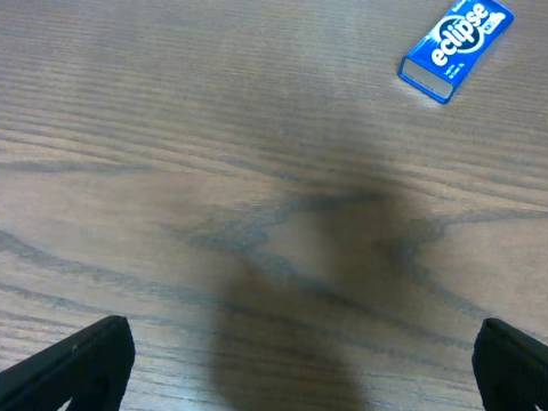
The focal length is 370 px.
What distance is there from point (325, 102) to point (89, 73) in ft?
0.53

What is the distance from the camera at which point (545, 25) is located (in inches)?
9.96

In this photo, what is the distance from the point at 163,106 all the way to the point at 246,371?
16.9cm

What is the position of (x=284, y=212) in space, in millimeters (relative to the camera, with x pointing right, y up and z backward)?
(7, -4, -214)

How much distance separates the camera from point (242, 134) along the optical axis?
0.772 ft

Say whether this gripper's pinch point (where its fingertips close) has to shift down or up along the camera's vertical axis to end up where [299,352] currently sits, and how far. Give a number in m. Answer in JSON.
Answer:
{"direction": "down", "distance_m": 0.040}

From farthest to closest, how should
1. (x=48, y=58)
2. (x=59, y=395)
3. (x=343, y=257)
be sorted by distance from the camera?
1. (x=48, y=58)
2. (x=343, y=257)
3. (x=59, y=395)

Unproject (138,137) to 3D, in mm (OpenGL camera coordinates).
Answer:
(-84, 43, -239)

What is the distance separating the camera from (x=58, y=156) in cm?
23.8

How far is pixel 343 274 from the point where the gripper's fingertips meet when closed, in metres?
0.11

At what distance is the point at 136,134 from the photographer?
0.24m

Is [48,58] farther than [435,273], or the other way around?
[48,58]

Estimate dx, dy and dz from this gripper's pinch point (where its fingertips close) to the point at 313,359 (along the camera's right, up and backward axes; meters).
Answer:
(0.014, -0.043, -0.089)

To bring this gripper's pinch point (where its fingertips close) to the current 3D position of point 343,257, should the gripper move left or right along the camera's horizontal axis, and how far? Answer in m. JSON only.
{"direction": "right", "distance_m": 0.032}

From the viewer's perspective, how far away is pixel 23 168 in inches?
9.32

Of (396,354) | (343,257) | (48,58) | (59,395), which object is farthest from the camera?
(48,58)

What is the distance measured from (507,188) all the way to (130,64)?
258 mm

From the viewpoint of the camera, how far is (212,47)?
0.863ft

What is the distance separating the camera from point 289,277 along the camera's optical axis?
20.0cm

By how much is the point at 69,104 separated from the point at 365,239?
210mm

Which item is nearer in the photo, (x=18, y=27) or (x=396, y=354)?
(x=396, y=354)

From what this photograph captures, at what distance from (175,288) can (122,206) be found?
60mm

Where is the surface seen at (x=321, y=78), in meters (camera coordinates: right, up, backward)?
(0.032, 0.086, -0.248)

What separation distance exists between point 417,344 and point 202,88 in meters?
0.20

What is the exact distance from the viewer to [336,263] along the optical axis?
0.20 metres

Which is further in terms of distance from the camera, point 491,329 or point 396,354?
point 396,354

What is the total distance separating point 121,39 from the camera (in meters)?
0.27
